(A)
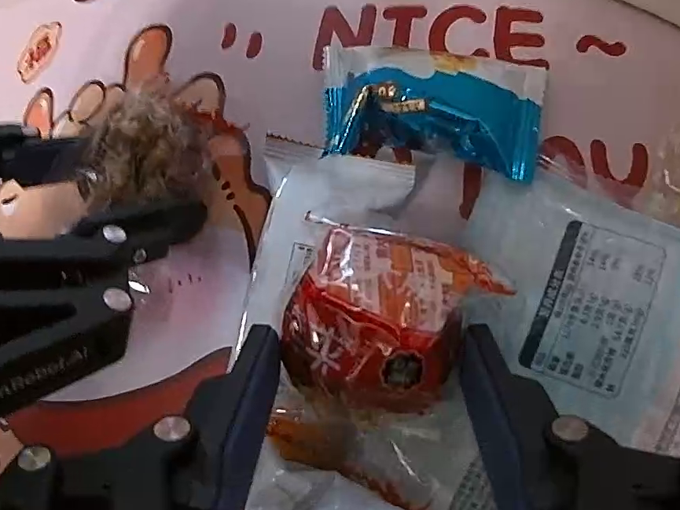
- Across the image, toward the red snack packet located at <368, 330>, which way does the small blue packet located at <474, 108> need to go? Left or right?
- Left.
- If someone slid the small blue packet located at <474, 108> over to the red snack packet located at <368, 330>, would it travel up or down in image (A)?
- Down.
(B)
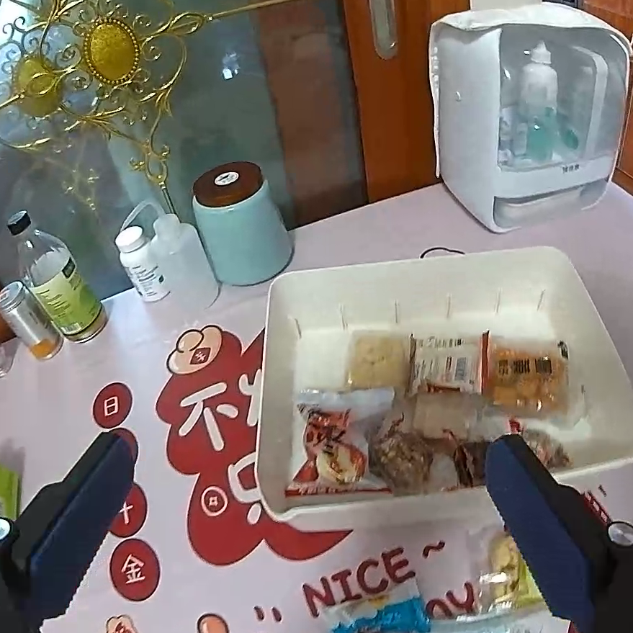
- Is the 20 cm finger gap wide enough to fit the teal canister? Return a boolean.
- True
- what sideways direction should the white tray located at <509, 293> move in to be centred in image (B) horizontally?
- Left.
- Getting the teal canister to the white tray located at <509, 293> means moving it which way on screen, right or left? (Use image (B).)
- Right.
